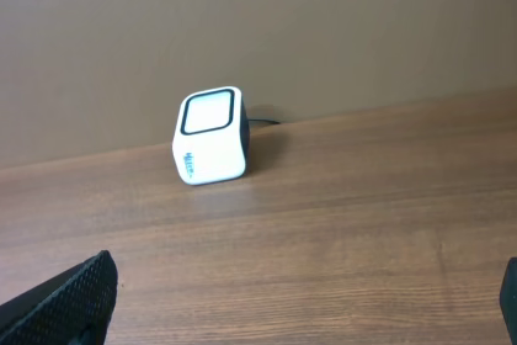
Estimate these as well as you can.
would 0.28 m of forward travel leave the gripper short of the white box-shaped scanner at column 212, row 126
yes

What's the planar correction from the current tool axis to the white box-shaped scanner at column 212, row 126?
Shift 0.128 m left and 0.140 m down.

